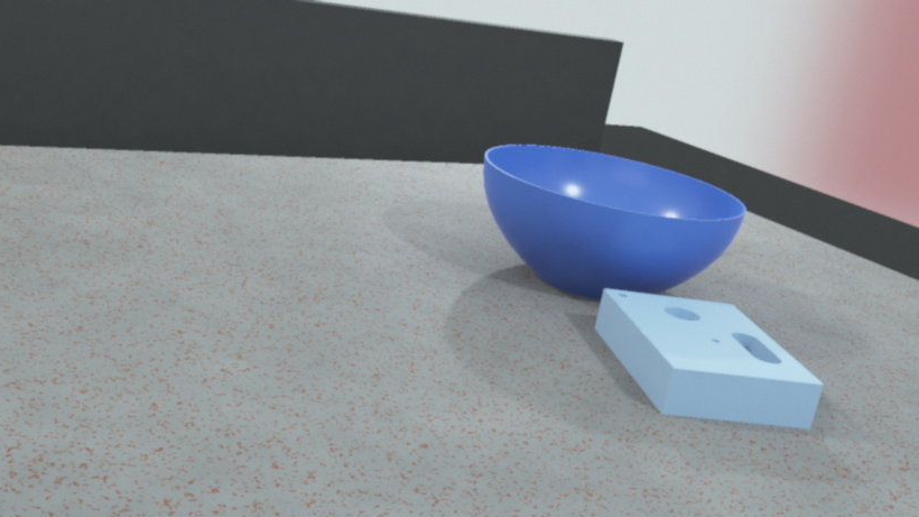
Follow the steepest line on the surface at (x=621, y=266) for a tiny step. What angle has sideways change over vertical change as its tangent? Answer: About 34 deg.
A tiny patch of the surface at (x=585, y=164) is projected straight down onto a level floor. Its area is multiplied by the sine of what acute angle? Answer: About 7 deg.
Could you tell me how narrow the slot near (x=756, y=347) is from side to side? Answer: About 1.5 centimeters.
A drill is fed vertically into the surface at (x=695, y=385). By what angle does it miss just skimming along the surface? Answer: About 0 deg.
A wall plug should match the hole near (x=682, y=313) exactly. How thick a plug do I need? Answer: About 2.0 centimeters.
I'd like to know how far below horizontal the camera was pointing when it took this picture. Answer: About 16 deg.
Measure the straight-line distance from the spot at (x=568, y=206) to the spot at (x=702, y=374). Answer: About 14.3 centimeters.
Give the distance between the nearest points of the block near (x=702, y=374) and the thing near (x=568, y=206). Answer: About 2.0 centimeters.
